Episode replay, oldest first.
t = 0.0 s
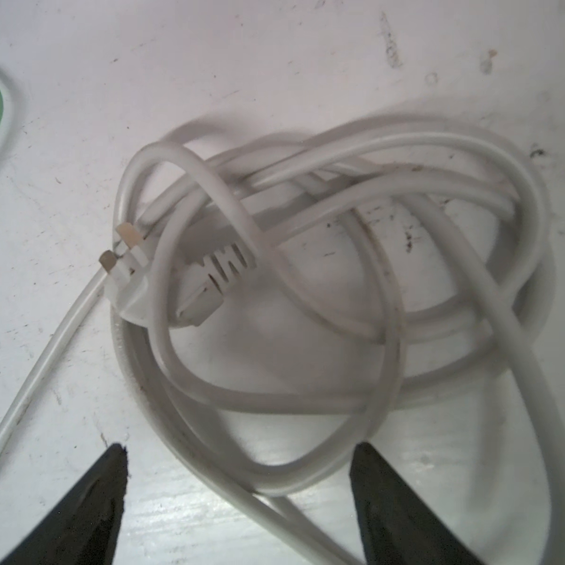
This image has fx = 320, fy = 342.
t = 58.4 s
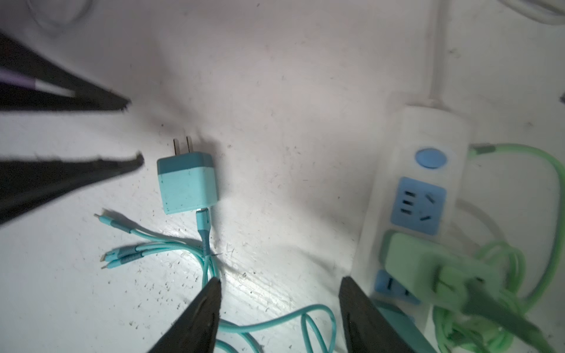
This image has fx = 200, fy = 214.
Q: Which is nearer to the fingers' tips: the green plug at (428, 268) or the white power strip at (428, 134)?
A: The green plug
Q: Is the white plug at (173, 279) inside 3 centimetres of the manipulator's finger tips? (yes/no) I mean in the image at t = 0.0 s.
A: No
